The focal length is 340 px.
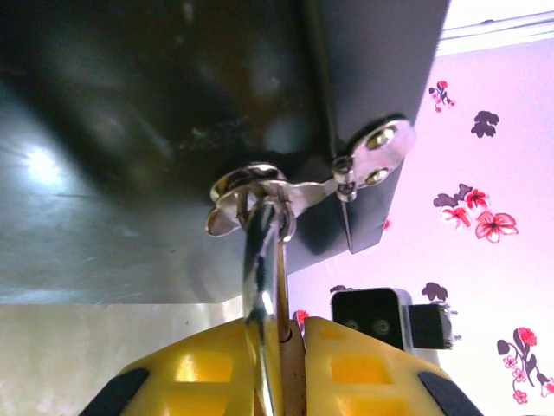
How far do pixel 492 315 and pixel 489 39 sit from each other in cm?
52.9

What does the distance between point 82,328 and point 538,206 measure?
2.339ft

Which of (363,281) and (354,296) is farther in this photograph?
(363,281)

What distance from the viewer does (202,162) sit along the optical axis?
0.07m

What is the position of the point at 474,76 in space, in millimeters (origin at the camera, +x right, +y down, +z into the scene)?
(397, -263, 677)

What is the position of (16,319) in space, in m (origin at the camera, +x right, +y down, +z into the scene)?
(-0.100, 0.043, 0.129)

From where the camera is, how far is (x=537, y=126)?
629mm

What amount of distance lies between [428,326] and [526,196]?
57.1 centimetres

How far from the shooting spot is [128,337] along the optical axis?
0.627 feet

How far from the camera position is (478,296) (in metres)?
0.59

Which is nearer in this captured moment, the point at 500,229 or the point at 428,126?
the point at 500,229

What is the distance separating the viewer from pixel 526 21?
2.100 feet

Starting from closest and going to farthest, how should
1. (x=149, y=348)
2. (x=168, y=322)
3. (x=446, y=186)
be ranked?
1. (x=149, y=348)
2. (x=168, y=322)
3. (x=446, y=186)

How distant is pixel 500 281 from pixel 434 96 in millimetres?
374

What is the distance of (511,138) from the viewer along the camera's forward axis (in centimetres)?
63.6

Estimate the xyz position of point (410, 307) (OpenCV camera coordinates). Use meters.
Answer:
(0.074, 0.055, 0.188)

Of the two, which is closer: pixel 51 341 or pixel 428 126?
pixel 51 341

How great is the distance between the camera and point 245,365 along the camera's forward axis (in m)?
0.06

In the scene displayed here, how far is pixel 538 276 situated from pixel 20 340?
70.7 centimetres

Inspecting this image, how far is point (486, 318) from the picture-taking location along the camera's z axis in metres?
0.57

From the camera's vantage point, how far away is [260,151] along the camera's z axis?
70mm

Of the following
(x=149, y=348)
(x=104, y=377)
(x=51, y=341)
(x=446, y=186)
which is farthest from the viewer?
(x=446, y=186)

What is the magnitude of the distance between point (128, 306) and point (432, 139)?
0.64m
